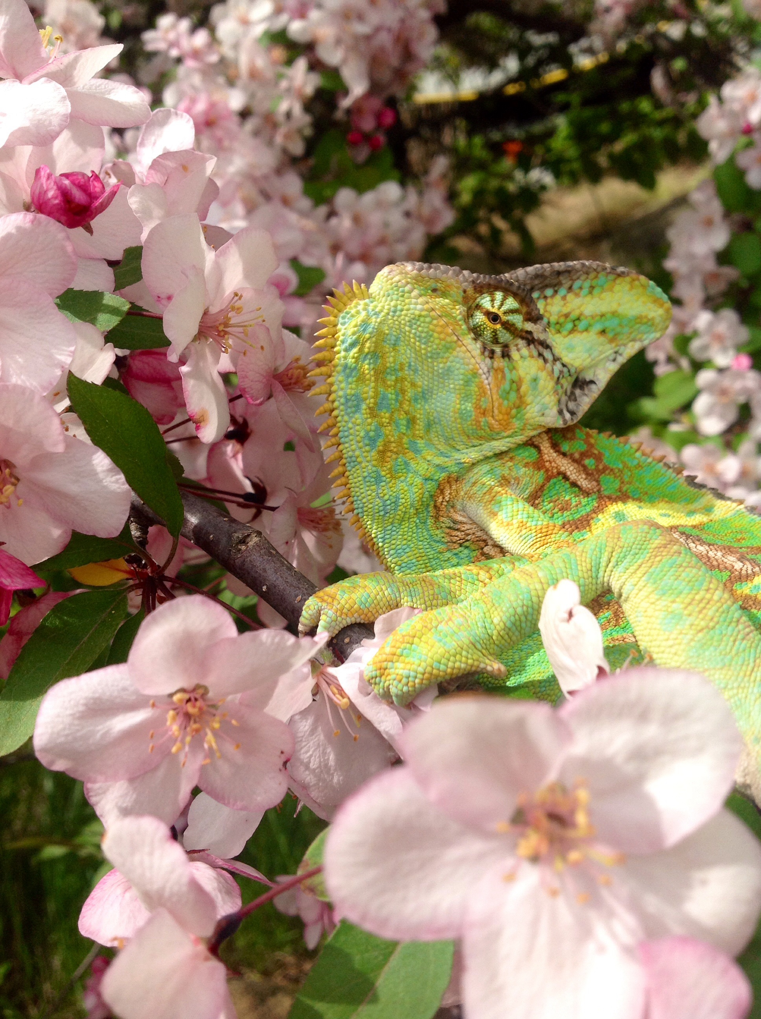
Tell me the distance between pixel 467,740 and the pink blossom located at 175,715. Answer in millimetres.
~57 mm.
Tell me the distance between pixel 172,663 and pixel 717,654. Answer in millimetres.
~82 mm.
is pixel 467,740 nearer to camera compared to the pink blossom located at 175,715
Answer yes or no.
Yes.
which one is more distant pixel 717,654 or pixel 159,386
Pixel 159,386.
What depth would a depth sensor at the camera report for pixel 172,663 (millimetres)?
~182 mm.
